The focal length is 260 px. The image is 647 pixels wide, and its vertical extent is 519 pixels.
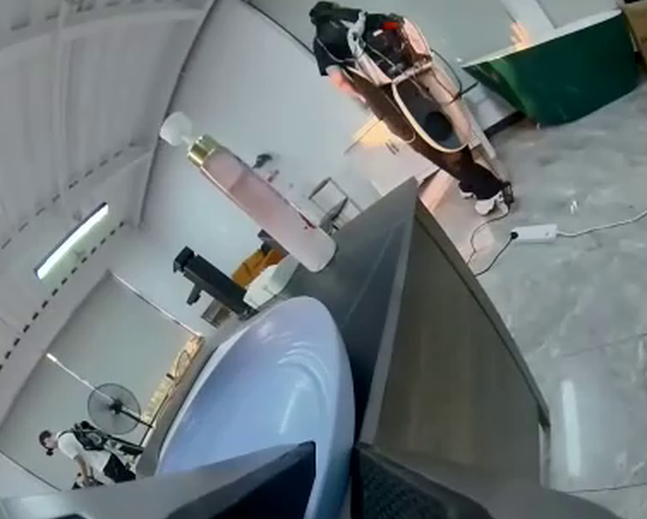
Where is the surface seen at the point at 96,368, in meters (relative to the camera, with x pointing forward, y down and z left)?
(3.231, 1.553, 3.739)

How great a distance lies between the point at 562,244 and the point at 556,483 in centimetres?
91.0

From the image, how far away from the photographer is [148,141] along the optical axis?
10.235 ft

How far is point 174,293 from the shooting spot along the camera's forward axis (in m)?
4.459

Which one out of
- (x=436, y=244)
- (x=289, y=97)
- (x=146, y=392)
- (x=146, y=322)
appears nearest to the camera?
(x=436, y=244)

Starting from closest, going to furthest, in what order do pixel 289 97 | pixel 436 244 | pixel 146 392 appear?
pixel 436 244, pixel 289 97, pixel 146 392

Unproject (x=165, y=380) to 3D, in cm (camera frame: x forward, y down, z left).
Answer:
(376.9, 195.1, 276.6)

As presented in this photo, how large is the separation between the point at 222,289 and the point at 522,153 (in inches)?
82.47

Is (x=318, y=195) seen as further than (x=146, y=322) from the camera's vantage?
No

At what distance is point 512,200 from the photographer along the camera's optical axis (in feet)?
4.322

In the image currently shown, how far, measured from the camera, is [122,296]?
400.0cm

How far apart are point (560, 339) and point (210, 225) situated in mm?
4303

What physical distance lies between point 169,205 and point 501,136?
4.466m

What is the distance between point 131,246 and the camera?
424.7cm

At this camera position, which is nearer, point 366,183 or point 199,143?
point 199,143

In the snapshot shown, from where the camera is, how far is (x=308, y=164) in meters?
2.941

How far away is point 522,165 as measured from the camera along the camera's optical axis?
4.854ft

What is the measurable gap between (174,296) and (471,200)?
478.3 cm

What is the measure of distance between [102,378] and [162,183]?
325.2 cm

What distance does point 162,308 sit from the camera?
427.1 cm

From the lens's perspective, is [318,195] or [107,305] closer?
[318,195]

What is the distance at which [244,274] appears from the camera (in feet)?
13.921

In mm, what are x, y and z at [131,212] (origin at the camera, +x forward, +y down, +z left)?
(4112, -964, 3346)
